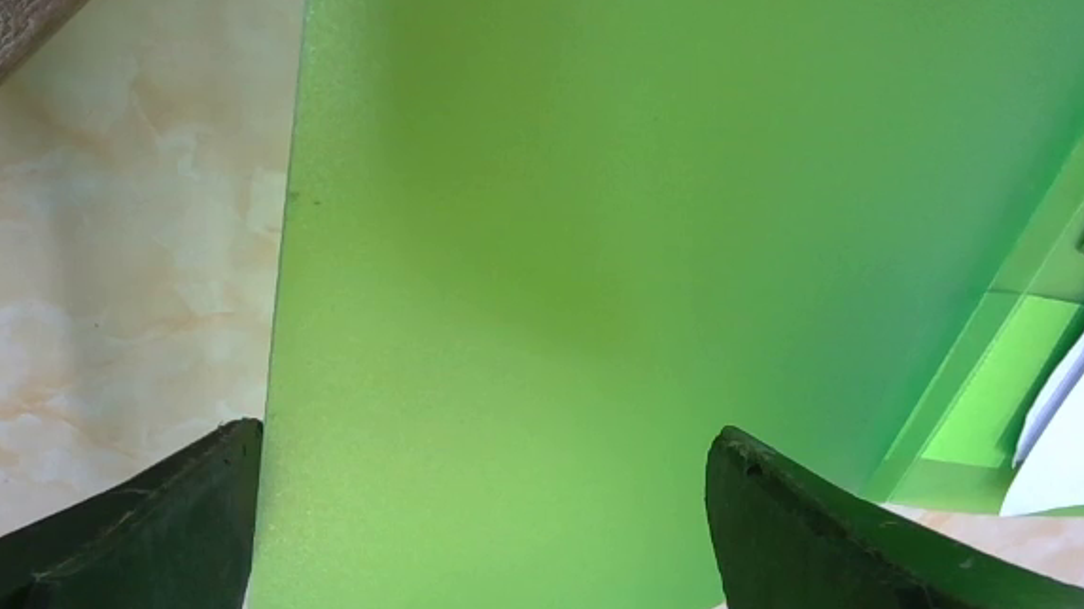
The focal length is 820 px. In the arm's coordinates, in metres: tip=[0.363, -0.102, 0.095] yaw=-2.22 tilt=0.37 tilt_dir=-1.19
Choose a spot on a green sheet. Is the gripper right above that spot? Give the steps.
Green sheet: at (697, 116)
Where the gripper would land: (421, 263)
Gap right in the image: about 0.054 m
Gap up in the image: about 0.046 m
Image right, in the arm's axes = (cos(yaw), sin(yaw)) = (cos(-2.22), sin(-2.22)) = (-0.605, -0.797)
Image up, in the arm's axes = (-sin(yaw), cos(yaw)) = (0.797, -0.605)
Move = gap right * image right + gap up * image up = 0.054 * (-0.605, -0.797) + 0.046 * (0.797, -0.605) = (0.004, -0.071) m
Target = tip + move = (0.363, -0.102) + (0.004, -0.071) = (0.367, -0.173) m
Distance to move = sqrt(0.004^2 + (-0.071)^2) = 0.071 m
Lined up (within 0.02 m)? 0.071 >= 0.02, so no
